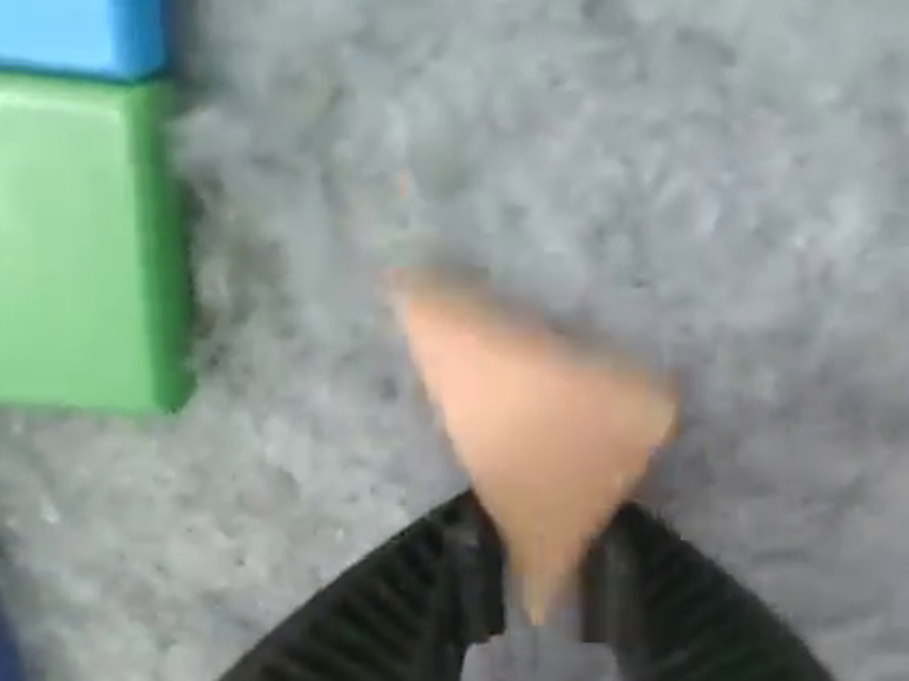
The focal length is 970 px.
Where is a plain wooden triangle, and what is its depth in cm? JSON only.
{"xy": [557, 428], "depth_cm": 10.2}
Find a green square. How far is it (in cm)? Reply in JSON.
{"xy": [39, 220], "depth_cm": 9.3}
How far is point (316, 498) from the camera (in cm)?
11.6
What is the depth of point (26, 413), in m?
0.112
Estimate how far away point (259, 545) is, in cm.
11.9
